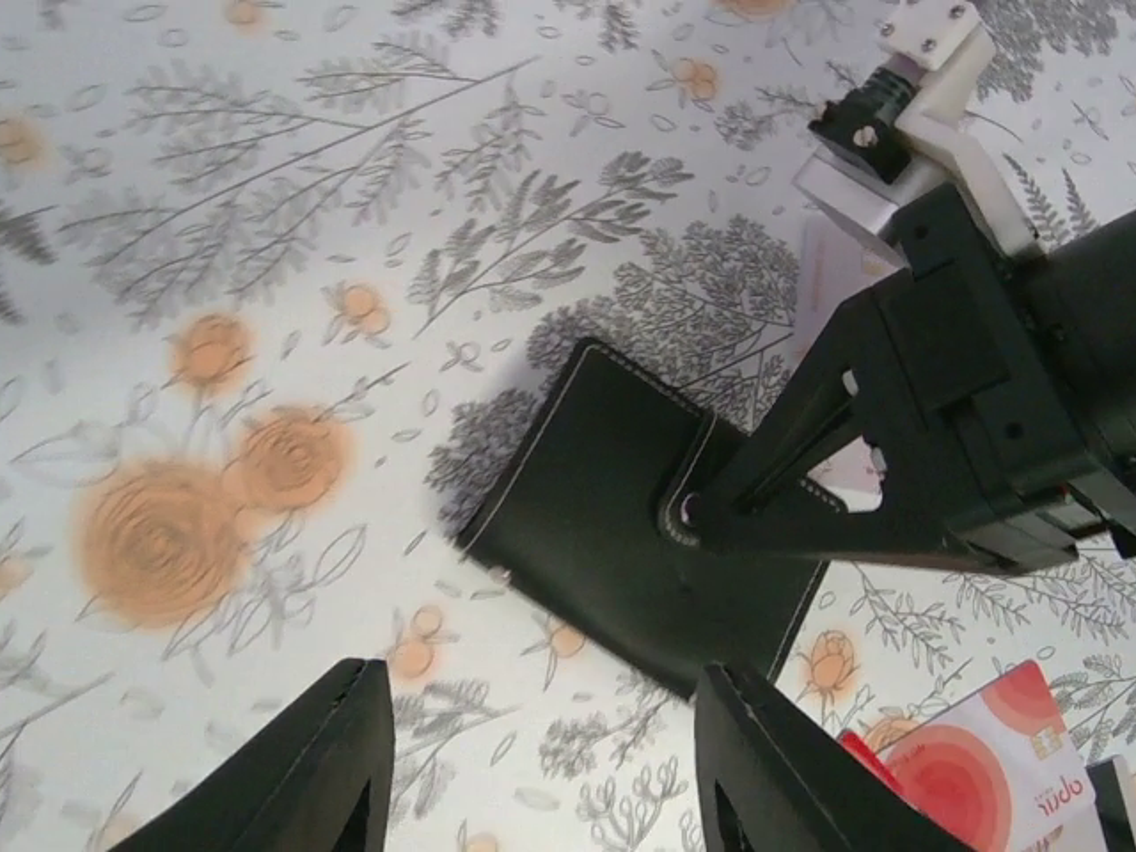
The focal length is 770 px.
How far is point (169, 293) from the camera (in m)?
0.222
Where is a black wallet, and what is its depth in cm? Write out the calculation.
Pixel: (575, 524)
Endpoints: (520, 443), (801, 620)
Span in pixels = sqrt((801 - 520)**2 + (620 - 443)**2) = 332 px
True span ~ 10.4 cm
Distance = focal length * true span / span in pixels = 770 * 10.4 / 332 = 24.1 cm
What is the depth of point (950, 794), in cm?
25.9
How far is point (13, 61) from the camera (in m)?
0.219
